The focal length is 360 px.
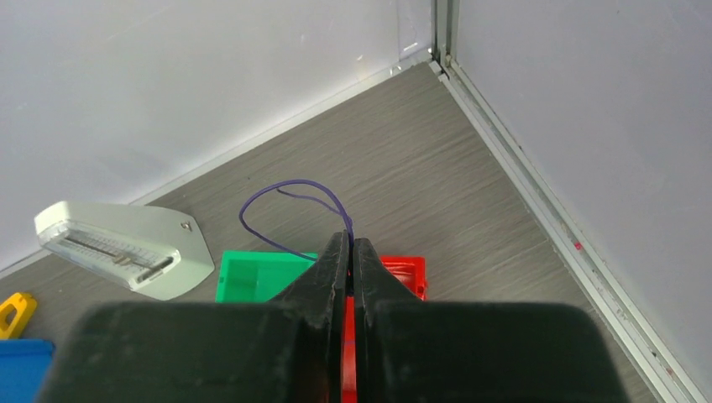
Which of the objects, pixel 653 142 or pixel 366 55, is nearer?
pixel 653 142

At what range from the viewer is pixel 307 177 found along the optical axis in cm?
54.1

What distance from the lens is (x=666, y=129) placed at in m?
0.277

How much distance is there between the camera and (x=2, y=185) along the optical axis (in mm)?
476

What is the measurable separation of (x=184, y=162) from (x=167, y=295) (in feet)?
0.680

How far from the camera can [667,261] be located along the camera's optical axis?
34.3cm

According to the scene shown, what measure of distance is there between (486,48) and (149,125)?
46.3 centimetres

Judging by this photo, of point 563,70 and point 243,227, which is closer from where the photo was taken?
point 563,70

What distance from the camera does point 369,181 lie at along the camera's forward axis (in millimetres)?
519

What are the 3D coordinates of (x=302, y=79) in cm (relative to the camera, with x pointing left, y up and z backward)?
(8.2, 18.2, -53.4)

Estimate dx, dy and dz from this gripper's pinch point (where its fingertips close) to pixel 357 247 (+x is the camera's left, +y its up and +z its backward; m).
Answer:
(-0.003, 0.001, 0.023)

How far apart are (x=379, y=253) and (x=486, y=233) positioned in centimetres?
13.9

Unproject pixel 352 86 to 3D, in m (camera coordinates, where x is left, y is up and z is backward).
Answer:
(0.009, 0.187, -0.582)

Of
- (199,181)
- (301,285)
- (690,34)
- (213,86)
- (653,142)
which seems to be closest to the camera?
(301,285)

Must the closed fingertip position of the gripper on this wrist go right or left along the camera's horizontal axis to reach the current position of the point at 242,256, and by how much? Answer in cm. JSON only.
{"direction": "left", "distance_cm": 13.5}

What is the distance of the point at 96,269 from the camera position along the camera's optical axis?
1.365ft

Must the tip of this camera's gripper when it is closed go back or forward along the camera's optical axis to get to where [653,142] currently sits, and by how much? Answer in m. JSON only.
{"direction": "forward", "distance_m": 0.145}

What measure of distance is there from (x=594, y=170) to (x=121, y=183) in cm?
64.4

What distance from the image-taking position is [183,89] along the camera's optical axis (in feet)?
1.532

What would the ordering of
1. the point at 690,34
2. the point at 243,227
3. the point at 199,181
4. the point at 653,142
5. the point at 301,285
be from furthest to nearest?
the point at 199,181 > the point at 243,227 > the point at 653,142 > the point at 690,34 > the point at 301,285

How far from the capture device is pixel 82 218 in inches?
14.60

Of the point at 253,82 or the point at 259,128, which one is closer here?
the point at 253,82

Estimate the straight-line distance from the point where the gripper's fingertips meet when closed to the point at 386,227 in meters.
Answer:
0.345

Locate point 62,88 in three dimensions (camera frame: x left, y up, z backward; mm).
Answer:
(331, 128, -402)

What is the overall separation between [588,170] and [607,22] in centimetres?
16.1

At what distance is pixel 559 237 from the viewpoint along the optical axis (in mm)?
450

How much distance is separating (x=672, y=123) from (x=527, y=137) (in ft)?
0.684
